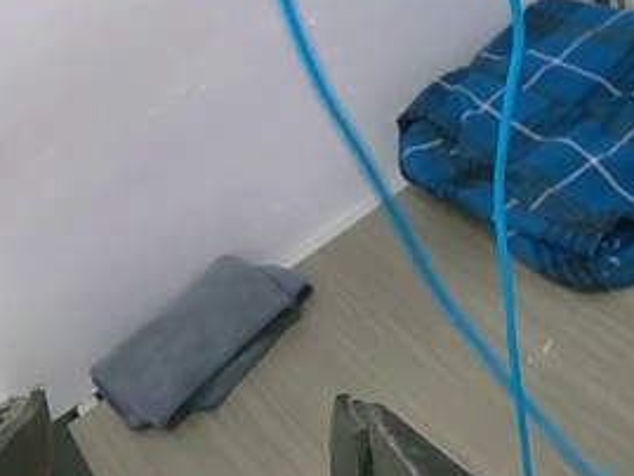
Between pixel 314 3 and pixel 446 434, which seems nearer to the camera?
pixel 446 434

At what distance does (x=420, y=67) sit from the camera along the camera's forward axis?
3.021 ft

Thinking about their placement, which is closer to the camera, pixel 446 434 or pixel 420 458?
pixel 420 458

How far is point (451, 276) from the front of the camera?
775 mm

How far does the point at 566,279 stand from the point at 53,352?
0.46m

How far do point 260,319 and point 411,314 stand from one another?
0.12 meters

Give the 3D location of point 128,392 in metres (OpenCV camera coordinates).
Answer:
(-0.163, 0.133, 0.777)

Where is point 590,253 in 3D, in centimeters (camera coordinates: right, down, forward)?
(19.6, 1.3, 69.8)

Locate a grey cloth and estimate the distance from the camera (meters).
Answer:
(201,338), 0.785 meters

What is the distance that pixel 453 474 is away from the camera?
108 millimetres

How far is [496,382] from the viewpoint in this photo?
0.68 meters

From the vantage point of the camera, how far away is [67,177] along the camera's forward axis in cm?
78.2

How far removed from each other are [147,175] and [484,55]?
34.5 cm

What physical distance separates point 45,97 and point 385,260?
12.55 inches

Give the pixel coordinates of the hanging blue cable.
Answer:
(392, 215)

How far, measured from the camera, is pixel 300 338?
77.9 centimetres

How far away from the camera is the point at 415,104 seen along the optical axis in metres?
0.86

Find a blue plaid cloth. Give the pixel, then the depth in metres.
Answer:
(630,135), 0.773 metres

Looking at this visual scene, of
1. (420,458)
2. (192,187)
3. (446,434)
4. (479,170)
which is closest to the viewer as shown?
(420,458)

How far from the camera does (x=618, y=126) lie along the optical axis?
0.79 m
